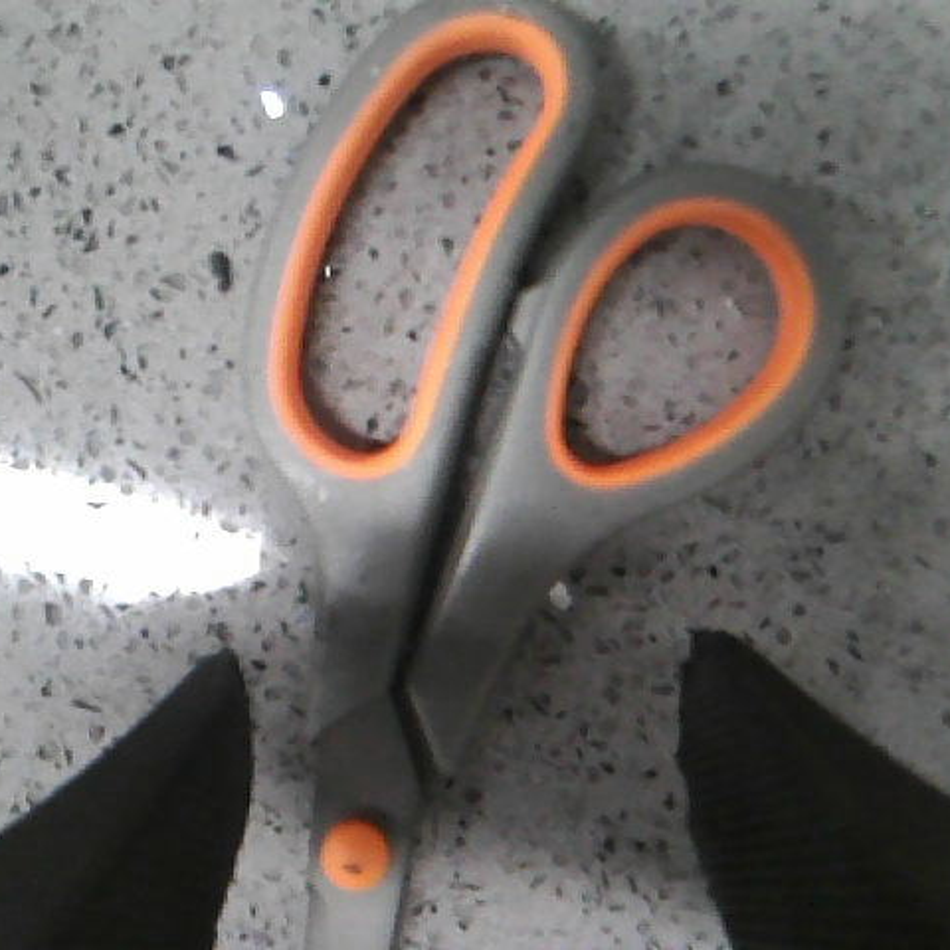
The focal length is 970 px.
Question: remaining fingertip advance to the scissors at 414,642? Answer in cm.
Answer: About 2.1 cm

